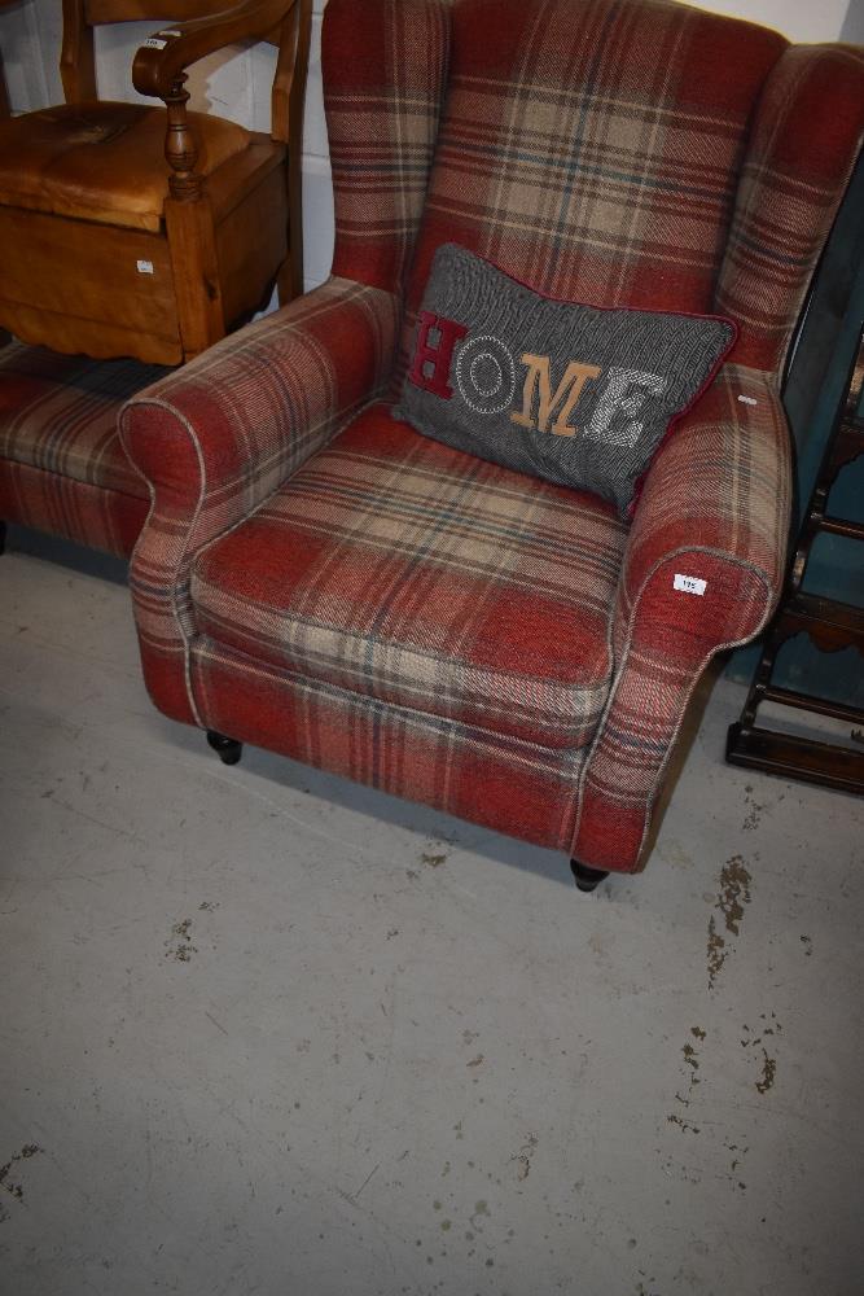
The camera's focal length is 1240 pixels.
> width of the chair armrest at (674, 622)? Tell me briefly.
About 0.6ft.
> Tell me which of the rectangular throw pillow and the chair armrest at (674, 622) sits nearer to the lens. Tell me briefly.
I'd say the chair armrest.
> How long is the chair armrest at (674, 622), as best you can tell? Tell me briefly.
2.2ft.
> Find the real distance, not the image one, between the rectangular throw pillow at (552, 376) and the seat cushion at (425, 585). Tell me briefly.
~1.2ft
